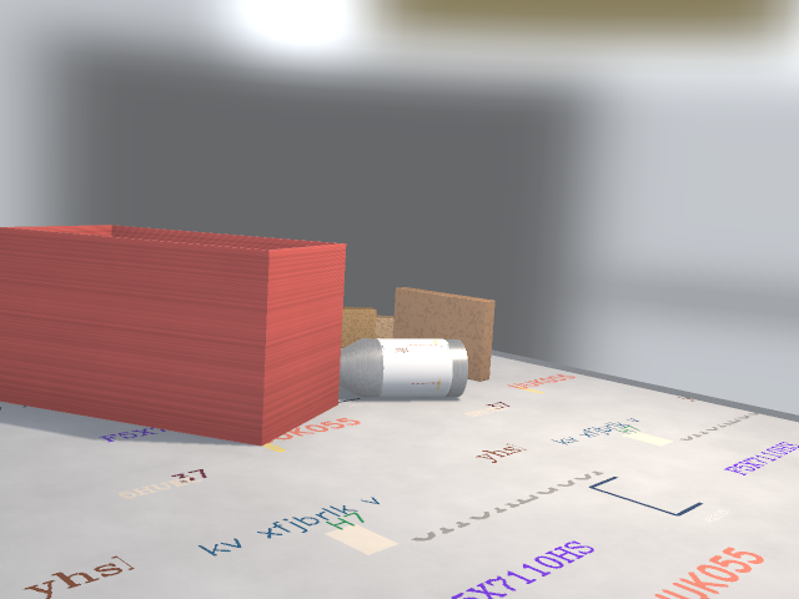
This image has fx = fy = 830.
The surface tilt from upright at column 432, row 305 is 0 degrees.
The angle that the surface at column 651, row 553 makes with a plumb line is 90 degrees.
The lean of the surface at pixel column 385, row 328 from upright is 0 degrees.
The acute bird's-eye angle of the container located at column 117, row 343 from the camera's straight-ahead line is 71 degrees.
